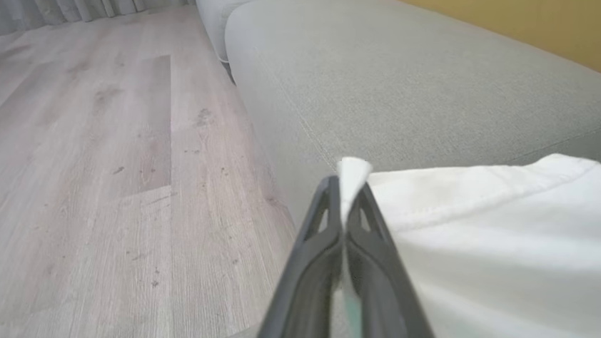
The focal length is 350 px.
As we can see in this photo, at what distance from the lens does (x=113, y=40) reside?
2.306 m

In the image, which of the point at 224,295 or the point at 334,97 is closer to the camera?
the point at 334,97

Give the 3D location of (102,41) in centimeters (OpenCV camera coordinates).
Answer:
(-124.7, -81.3, 230.0)

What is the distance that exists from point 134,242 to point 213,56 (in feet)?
4.133

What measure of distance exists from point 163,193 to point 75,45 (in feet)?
6.199

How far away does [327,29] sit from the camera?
783 mm

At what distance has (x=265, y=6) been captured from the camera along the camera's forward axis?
42.56 inches

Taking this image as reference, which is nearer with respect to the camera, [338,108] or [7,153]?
[338,108]

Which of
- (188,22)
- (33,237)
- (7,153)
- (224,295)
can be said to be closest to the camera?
(224,295)

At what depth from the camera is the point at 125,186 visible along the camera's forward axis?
101.8 cm

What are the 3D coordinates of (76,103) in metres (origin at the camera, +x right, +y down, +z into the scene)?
(-0.920, -0.271, 1.521)

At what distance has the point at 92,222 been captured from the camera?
91.2 centimetres

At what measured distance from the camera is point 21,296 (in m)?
0.752

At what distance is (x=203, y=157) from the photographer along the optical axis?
109.3 centimetres

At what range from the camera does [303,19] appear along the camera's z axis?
881 millimetres

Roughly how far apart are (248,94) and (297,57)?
20.3 centimetres

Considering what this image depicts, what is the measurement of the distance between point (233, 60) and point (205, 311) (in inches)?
28.30

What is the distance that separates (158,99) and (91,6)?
6.571 feet

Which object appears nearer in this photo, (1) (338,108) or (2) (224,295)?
(1) (338,108)

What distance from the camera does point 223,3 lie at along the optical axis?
1.339 m

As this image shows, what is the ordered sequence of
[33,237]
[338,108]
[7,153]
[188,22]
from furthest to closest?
[188,22], [7,153], [33,237], [338,108]

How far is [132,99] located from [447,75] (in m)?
1.346

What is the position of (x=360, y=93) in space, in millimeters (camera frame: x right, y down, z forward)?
(91, -115, 521)
